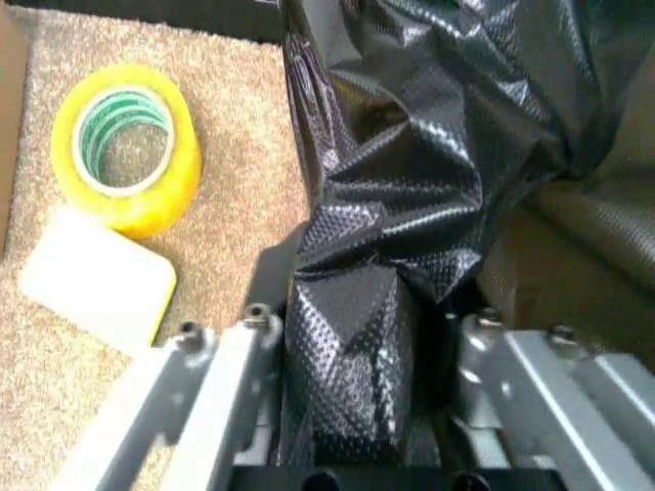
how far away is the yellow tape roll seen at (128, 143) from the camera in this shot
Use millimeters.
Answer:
Approx. 343 millimeters.
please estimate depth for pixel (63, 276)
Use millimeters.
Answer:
Approx. 299 millimeters.
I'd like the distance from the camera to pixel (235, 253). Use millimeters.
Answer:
Approx. 347 millimeters.
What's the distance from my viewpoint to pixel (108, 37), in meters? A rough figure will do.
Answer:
Approx. 0.38 meters.
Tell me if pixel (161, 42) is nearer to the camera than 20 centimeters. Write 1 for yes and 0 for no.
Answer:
0
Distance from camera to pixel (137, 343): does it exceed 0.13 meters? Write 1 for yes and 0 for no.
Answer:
1
